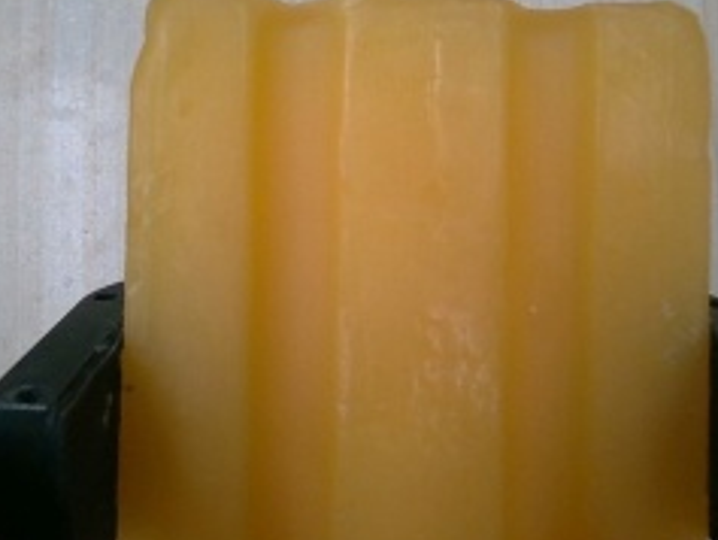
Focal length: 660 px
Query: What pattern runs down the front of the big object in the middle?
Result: Vertical grooves and raised ridges
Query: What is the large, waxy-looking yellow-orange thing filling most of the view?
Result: It is a yellow-orange block that looks waxy or rubbery, but its exact use isn't clear.
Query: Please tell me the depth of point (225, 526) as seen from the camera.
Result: 7.6 centimeters.
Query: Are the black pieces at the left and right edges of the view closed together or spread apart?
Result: They are spread apart, one at each side of the view.
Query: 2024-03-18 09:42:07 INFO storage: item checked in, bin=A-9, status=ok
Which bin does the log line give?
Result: A-9
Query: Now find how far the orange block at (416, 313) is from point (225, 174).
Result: 2.7 centimeters.
